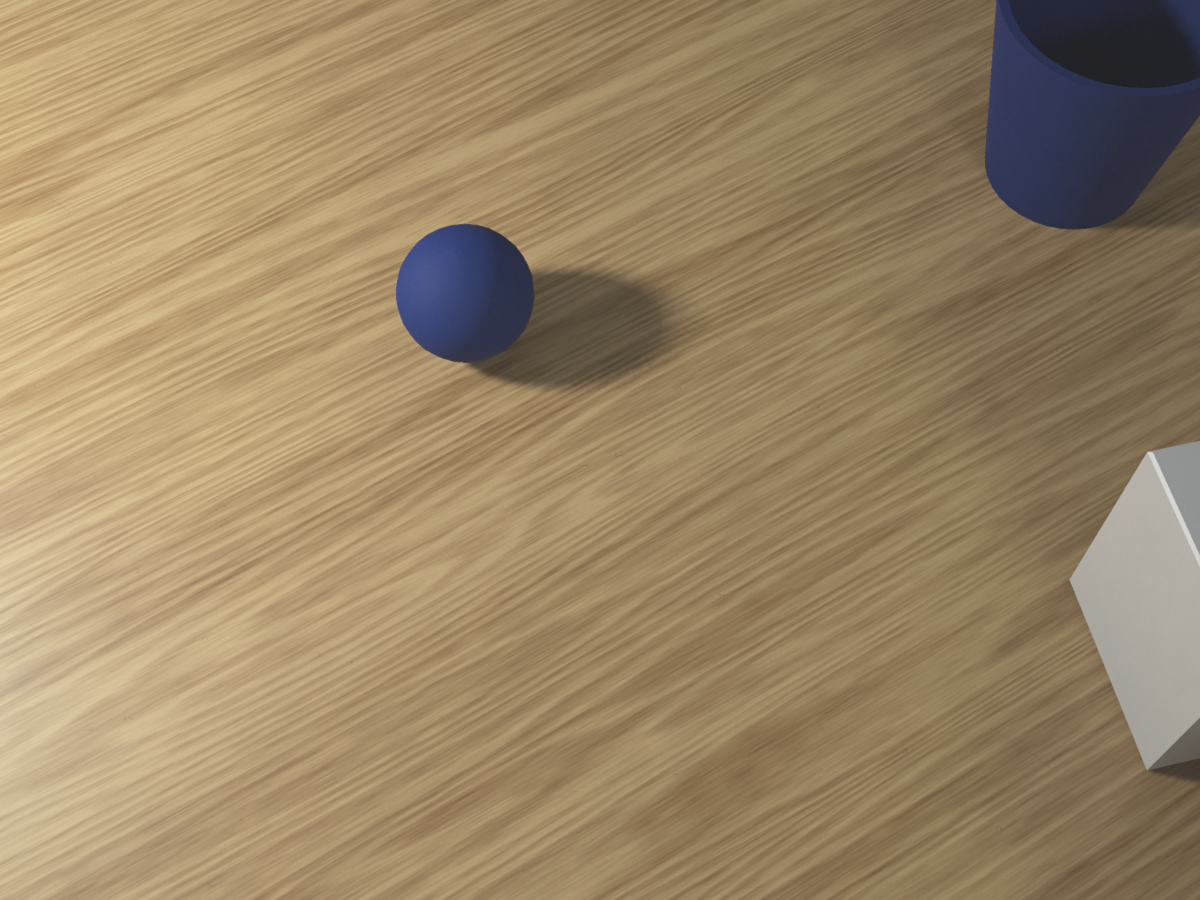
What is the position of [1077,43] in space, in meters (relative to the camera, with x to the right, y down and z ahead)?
(0.158, -0.135, 0.497)

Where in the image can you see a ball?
[465, 293]

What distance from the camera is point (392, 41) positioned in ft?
1.790

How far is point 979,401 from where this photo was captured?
46.6 cm

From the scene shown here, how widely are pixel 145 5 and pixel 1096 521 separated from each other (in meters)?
0.384

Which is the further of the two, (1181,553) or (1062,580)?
(1062,580)

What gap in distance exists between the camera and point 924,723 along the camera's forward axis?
417 mm

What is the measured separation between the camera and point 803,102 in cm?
52.7

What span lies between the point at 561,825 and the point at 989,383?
191 millimetres

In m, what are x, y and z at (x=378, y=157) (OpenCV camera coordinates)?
(-0.077, -0.101, 0.520)

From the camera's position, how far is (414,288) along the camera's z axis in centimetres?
44.9

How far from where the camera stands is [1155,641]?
15.20 inches

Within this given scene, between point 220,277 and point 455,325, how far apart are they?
0.323 feet

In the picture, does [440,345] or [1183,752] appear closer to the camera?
[1183,752]

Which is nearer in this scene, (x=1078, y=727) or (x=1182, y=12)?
(x=1078, y=727)

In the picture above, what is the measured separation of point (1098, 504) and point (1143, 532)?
6.9cm

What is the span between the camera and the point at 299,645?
0.433m

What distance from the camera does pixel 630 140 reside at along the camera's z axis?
52.0cm
